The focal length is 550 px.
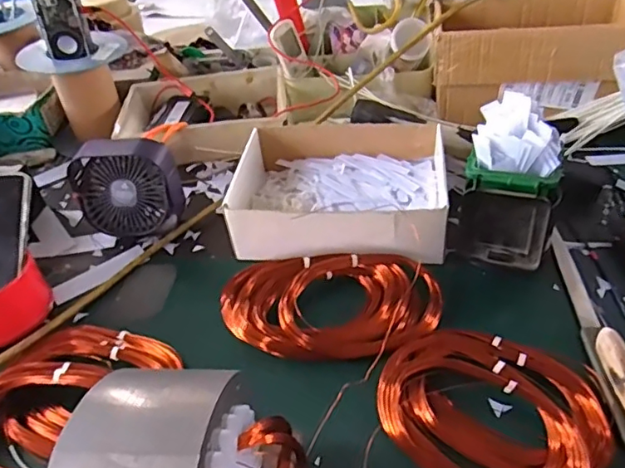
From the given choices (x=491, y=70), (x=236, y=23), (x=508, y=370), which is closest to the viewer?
(x=508, y=370)

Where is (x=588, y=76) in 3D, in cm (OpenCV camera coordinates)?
(37.6, -21.4, 73.6)

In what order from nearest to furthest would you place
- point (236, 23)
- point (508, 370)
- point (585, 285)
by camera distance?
point (508, 370), point (585, 285), point (236, 23)

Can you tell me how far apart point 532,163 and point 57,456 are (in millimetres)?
447

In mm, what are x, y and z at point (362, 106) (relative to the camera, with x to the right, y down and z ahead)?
(66, -167, 719)

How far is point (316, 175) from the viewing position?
27.52 inches

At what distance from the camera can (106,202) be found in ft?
2.205

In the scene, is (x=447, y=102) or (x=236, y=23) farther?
(x=236, y=23)

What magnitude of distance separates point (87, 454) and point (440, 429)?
296mm

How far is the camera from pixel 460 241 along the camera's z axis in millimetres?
574

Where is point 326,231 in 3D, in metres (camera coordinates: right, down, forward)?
(0.015, -0.003, 0.595)

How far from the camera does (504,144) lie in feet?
1.689

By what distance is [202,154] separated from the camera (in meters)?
0.812

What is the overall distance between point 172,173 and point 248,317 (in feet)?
0.718

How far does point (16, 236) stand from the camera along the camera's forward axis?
59.8 centimetres

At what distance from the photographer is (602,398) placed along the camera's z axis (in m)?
0.453

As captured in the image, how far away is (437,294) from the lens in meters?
0.550

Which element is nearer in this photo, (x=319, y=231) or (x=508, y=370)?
(x=508, y=370)

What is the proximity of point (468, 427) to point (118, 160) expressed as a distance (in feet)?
1.581

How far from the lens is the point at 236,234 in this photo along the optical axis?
1.995 feet

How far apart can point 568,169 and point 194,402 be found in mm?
545

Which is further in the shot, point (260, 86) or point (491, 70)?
point (260, 86)

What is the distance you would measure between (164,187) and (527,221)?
0.412 m
